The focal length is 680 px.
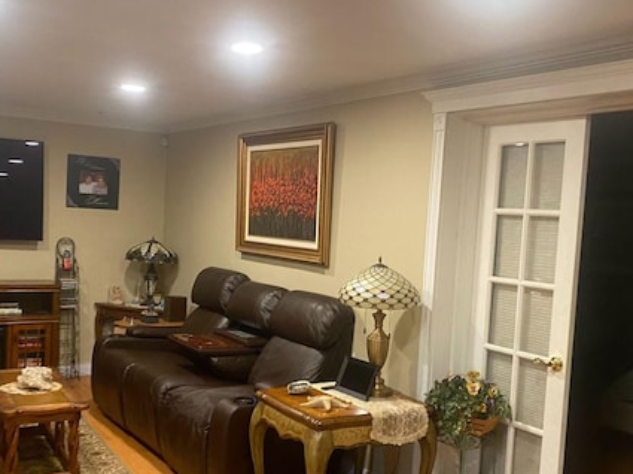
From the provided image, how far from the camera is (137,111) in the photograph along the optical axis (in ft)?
17.8

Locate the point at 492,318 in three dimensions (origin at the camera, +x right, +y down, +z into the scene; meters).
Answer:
(0.91, 0.42, 3.56)

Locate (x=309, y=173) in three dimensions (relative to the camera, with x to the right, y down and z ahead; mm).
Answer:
(-49, -406, 4419)

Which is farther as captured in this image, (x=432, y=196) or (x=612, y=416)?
(x=612, y=416)

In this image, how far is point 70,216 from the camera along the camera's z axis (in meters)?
5.96

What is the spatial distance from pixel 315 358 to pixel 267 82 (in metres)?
1.61

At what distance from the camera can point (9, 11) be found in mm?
2747

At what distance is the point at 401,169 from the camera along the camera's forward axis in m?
3.76

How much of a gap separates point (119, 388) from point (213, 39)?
2.52 metres

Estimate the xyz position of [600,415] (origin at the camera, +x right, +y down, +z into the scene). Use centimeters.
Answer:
(187, 117, 448)

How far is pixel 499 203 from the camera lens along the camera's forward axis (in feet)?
11.6

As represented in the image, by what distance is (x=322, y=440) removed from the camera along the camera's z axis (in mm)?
2938

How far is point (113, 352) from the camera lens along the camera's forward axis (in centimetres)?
471

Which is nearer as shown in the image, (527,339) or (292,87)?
(527,339)

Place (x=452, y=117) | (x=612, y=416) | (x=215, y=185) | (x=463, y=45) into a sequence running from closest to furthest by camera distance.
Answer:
(x=463, y=45) → (x=452, y=117) → (x=612, y=416) → (x=215, y=185)

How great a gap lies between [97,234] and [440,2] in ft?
14.7

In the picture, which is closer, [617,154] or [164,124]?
[617,154]

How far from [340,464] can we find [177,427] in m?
0.98

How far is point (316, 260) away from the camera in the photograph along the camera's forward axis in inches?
170

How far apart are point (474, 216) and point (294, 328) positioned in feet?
3.99

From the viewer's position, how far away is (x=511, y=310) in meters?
3.48

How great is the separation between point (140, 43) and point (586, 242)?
2.32 meters

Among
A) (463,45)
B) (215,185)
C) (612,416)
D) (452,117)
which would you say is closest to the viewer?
(463,45)
